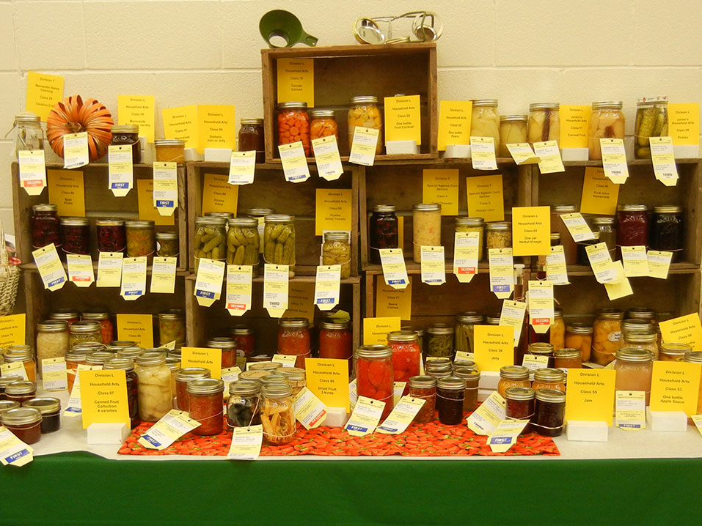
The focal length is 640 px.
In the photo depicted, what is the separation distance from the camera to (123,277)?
242 cm

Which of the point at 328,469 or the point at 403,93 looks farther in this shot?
the point at 403,93

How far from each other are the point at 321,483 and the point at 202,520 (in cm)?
32

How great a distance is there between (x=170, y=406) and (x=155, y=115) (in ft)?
4.24

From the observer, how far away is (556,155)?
7.78ft

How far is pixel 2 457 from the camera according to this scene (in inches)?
64.1

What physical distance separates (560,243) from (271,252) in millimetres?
1119

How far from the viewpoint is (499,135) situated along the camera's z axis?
2468mm

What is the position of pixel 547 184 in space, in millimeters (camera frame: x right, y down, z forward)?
(815, -324, 2637)

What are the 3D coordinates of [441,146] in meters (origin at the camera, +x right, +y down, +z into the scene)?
(0.35, -0.45, 2.46)

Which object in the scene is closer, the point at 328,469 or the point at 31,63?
the point at 328,469

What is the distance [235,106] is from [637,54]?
1635 mm

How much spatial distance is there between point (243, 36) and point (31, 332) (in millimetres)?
1471

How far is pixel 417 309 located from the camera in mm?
2699

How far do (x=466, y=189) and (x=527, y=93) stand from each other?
17.8 inches

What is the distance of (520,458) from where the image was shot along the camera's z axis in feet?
5.38

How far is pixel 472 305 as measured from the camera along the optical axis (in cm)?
269

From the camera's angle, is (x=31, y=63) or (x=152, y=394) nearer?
(x=152, y=394)

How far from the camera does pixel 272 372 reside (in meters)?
1.94

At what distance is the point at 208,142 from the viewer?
102 inches

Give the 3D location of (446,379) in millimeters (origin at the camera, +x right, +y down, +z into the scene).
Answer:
(286, 348, 1907)
